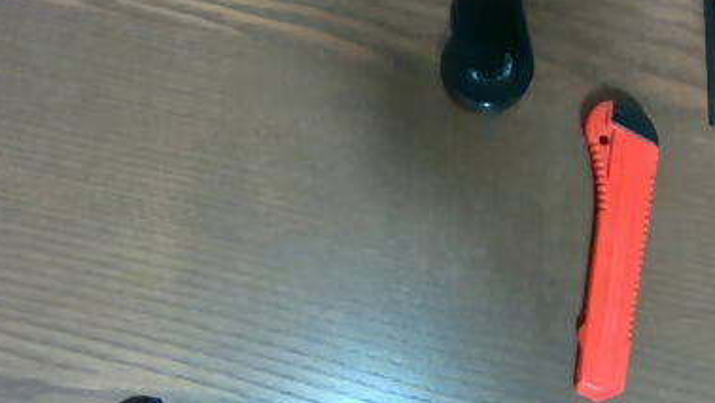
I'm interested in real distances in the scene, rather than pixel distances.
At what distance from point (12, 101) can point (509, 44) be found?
0.256 m

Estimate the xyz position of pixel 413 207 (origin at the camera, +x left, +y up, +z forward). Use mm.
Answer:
(-29, -3, 315)

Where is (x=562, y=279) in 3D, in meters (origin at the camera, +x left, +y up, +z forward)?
(-0.105, -0.040, 0.302)

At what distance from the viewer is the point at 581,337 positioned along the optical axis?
292 millimetres

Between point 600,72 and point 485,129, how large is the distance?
0.226 ft

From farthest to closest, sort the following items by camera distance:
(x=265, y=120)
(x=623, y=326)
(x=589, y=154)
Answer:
(x=265, y=120), (x=589, y=154), (x=623, y=326)

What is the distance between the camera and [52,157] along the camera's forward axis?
13.35 inches

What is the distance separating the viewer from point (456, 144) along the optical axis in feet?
1.035

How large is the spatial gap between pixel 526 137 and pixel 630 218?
67mm

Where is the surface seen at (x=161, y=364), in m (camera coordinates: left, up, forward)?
(0.096, -0.081, 0.322)

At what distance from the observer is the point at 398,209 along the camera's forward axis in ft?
1.036

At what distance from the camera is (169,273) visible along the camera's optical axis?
32.6 cm

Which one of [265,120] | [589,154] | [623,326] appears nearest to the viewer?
[623,326]

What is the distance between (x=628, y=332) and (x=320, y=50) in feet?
0.698

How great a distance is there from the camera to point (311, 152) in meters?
0.324

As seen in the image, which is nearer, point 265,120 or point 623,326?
point 623,326

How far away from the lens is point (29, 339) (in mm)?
330

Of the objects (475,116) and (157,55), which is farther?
(157,55)

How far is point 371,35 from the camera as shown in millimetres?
327

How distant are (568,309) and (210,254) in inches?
7.23

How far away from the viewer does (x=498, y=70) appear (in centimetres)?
29.8

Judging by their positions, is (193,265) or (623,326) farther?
(193,265)

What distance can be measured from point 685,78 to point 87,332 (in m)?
0.334
